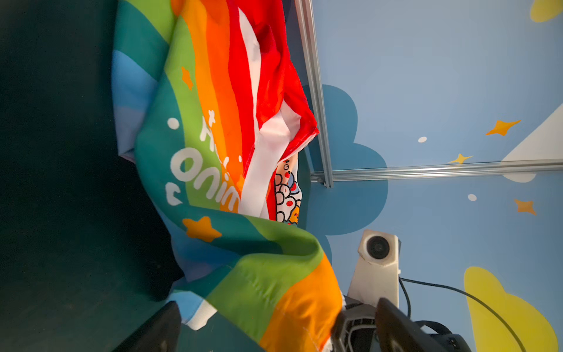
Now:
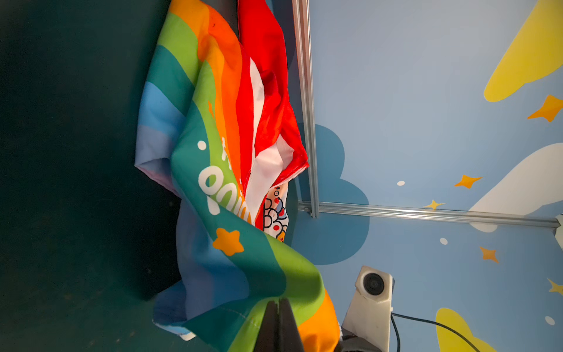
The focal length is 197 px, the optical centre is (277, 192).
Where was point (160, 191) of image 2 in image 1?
hidden
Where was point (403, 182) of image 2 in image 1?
[425, 138]
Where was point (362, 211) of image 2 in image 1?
[380, 174]
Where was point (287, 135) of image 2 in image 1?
[291, 100]
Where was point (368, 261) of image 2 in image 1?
[388, 226]
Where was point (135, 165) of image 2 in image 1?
[119, 154]
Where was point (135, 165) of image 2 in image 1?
[119, 155]
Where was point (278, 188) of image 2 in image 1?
[287, 161]
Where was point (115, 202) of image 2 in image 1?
[104, 199]
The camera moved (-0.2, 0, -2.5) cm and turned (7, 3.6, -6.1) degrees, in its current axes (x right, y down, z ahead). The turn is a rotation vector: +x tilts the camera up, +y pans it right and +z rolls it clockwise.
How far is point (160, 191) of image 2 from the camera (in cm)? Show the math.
Same point in image 1: hidden, so can't triangulate
Estimated depth ≈ 18.6 cm
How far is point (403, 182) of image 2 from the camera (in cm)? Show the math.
Same point in image 1: (425, 138)
Lens distortion: small
Corrected for the turn = (425, 138) rotated by (-7, -3.6, 6.1) degrees = (407, 179)
Disparity in x = 407 - 403 = 4 px, too small to triangulate
Estimated depth ≈ 71.6 cm
